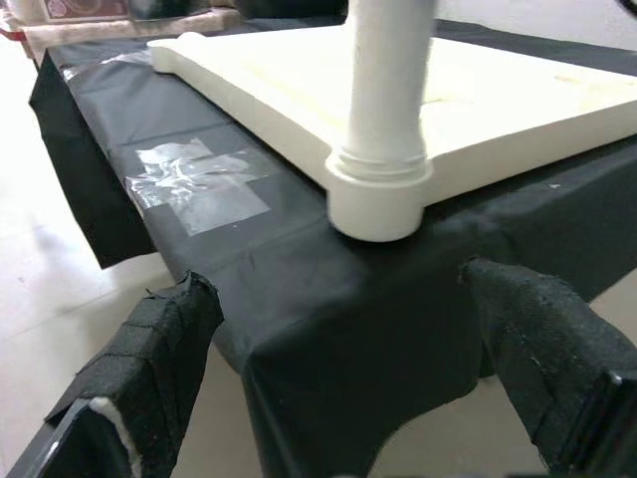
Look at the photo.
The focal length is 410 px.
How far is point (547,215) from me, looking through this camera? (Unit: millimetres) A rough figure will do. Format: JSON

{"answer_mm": 268}

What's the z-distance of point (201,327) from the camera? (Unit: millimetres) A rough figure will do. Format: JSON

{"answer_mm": 94}

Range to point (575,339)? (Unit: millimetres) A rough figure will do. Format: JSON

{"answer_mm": 66}

